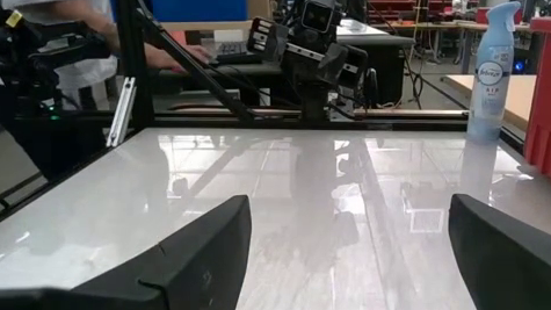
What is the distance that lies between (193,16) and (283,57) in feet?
6.229

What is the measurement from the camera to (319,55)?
58.1 cm

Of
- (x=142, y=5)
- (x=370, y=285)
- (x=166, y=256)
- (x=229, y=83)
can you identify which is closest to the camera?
(x=166, y=256)

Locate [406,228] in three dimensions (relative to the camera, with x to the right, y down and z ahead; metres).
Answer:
(0.150, 0.083, 0.414)

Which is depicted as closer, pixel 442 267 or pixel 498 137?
pixel 442 267

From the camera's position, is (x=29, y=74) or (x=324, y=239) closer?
(x=324, y=239)

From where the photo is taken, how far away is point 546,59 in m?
0.485

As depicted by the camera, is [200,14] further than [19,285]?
Yes

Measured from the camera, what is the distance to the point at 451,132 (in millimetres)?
720

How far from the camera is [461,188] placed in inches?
19.56

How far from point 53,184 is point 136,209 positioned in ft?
0.551

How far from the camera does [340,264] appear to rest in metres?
0.361

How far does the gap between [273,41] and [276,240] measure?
31.1cm

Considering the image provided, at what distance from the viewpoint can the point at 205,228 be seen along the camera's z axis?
0.272 feet

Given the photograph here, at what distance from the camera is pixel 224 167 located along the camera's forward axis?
598 mm

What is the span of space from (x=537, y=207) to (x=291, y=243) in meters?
0.314

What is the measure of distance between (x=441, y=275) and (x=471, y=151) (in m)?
0.369

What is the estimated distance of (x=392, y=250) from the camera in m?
0.378

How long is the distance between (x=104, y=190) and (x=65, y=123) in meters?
0.390

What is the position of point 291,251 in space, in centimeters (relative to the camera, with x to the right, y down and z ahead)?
(1.8, 9.9, 38.7)

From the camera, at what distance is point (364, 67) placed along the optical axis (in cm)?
58.7

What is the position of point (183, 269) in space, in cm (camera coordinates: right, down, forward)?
(-1.5, 1.9, 6.5)

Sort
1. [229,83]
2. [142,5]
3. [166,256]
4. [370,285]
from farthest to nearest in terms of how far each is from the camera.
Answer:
1. [229,83]
2. [142,5]
3. [370,285]
4. [166,256]
